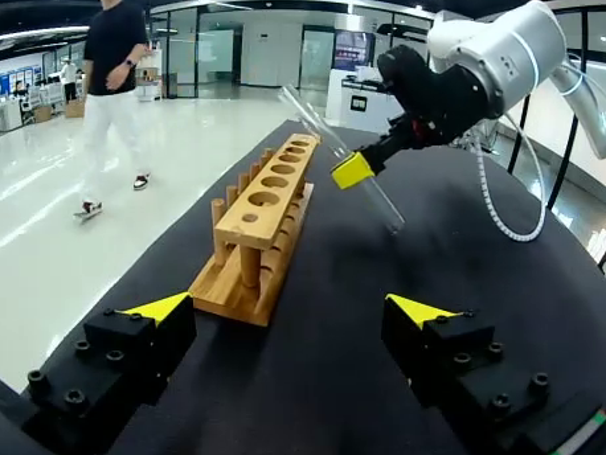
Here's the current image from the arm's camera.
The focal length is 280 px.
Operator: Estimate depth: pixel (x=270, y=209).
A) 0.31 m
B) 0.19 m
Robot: B)
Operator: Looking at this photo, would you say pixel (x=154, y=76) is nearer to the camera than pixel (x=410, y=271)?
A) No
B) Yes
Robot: A)
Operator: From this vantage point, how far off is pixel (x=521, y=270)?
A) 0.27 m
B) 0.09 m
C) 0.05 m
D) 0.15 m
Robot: A)
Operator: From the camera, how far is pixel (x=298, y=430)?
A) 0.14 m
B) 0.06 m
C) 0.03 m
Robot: A)
